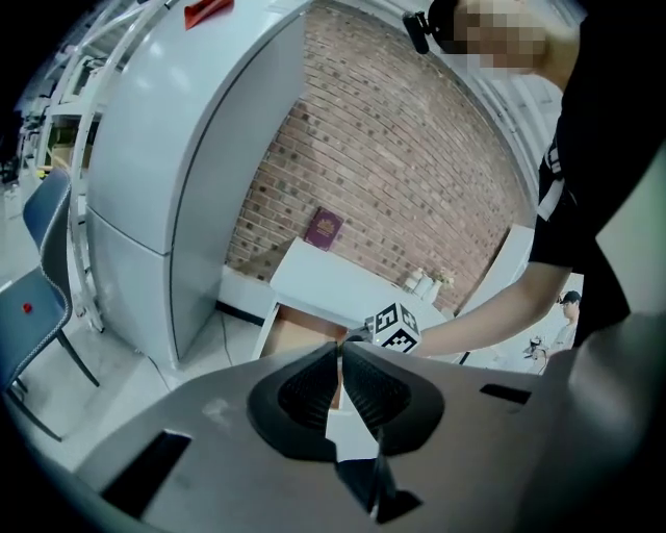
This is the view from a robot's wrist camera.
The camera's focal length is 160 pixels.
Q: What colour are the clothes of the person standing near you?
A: Mostly black
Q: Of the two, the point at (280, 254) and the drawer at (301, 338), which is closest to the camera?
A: the drawer at (301, 338)
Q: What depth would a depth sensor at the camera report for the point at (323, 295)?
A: about 0.498 m
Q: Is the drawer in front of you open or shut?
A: Open
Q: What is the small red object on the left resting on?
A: The seat of the chair
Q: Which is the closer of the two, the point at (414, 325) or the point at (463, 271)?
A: the point at (414, 325)
